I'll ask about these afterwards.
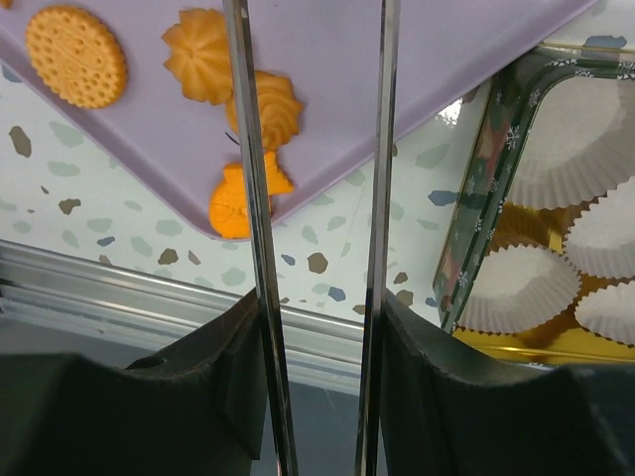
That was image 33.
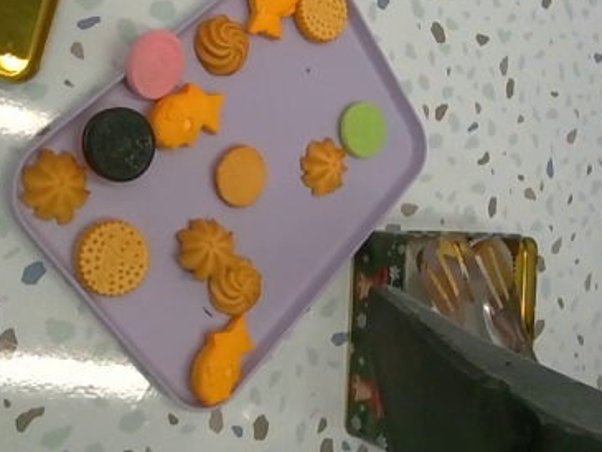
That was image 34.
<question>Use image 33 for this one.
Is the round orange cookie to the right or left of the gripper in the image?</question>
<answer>left</answer>
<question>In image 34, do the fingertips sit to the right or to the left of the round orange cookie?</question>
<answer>right</answer>
